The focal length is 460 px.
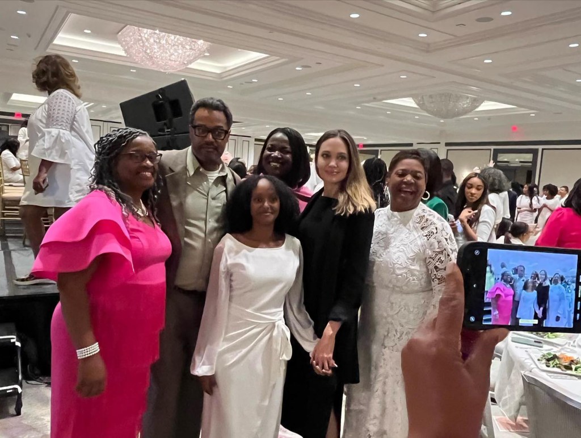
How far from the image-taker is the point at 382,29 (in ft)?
19.8

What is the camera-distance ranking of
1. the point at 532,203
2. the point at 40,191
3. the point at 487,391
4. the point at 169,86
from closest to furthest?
1. the point at 487,391
2. the point at 169,86
3. the point at 40,191
4. the point at 532,203

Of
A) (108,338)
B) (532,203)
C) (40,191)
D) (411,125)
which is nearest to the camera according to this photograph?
(108,338)

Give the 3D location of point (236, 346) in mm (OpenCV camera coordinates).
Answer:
(-208, 492, 1775)

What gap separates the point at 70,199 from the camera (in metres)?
2.96

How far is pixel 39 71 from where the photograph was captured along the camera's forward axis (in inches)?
110

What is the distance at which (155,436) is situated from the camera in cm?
191

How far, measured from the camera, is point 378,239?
1936 millimetres

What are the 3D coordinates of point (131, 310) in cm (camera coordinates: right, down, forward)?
(-51, 30, 149)

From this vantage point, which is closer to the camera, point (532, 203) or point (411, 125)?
point (532, 203)

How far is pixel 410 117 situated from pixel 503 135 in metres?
3.16

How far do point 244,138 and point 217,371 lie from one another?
1924 cm

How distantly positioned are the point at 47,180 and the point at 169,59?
3.86m

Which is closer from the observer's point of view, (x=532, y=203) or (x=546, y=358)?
(x=546, y=358)

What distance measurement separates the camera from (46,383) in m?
3.15

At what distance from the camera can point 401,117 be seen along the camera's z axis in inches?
564

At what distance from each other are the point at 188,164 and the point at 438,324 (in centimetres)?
139

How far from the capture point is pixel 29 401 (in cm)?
290

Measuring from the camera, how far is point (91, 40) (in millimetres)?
7996

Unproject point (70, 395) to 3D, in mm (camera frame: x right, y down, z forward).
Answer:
(-714, 570, 1485)

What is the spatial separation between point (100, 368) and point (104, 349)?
0.08 m

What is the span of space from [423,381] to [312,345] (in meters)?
1.30
